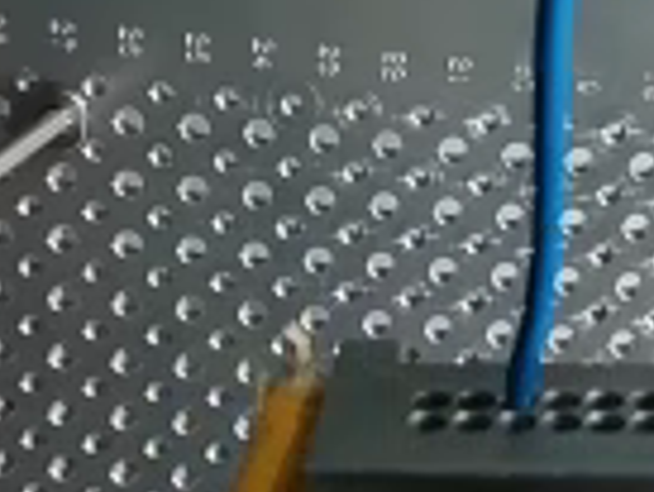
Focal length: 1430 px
In camera coordinates, the surface at [97, 255] has a depth of 47.0 centimeters.
The distance from the surface at [279, 11] to the surface at [513, 74] is 7.3 centimeters.
The camera sees the surface at [513, 74] at a depth of 43.4 centimeters.
The range from the camera to the surface at [169, 446] is 48.9 centimeters.
The Euclidean distance from the surface at [646, 54] to the surface at [97, 255] measures 18.4 centimeters.
Seen from the camera, the surface at [279, 11] lies at a depth of 43.8 centimeters.
The distance from the surface at [164, 365] to the surface at [169, 446] is 2.9 centimeters.
